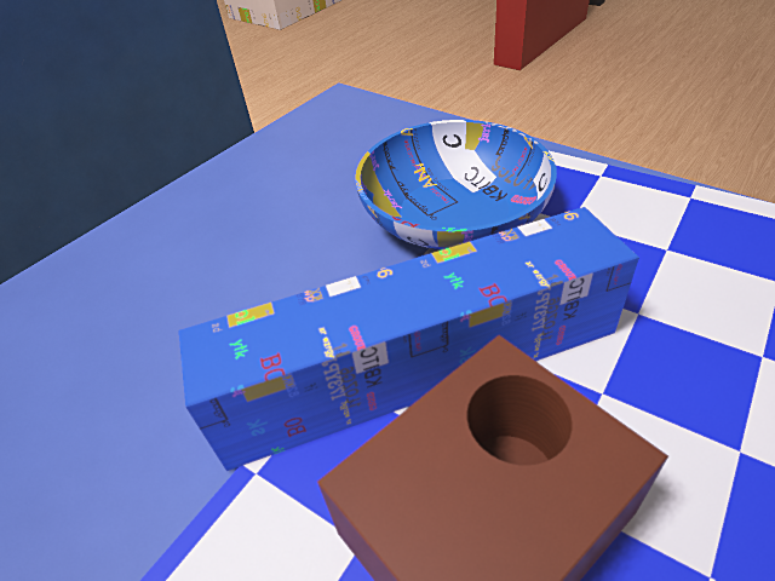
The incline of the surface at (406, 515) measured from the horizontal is 0°.
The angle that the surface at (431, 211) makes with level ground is 0°.
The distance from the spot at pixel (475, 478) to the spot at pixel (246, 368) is 0.10 m.
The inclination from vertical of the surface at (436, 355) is 0°.
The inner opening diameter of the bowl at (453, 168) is 0.12 m.
